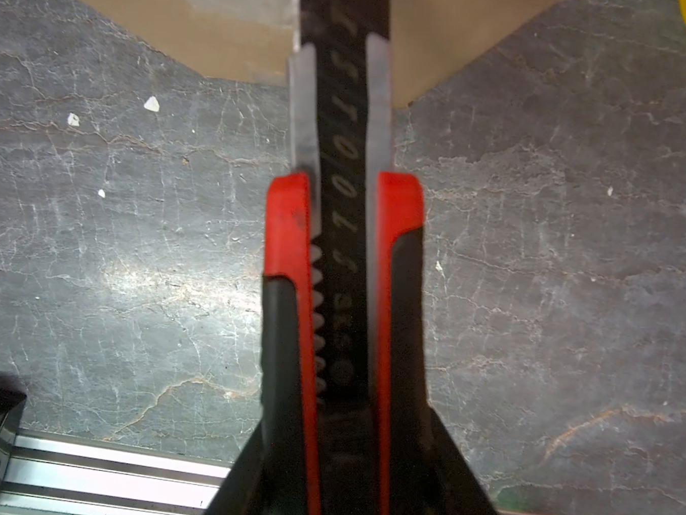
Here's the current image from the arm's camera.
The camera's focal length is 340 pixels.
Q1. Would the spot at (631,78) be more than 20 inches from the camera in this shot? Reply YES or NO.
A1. NO

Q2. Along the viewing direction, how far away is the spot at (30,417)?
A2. Depth: 25.4 centimeters.

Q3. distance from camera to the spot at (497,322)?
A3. Maybe 27.2 centimeters.

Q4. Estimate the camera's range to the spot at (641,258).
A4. Close to 27.1 centimeters.

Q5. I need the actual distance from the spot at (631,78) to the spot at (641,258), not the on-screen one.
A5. Just about 12.8 centimeters.

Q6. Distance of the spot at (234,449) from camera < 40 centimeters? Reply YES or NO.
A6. YES

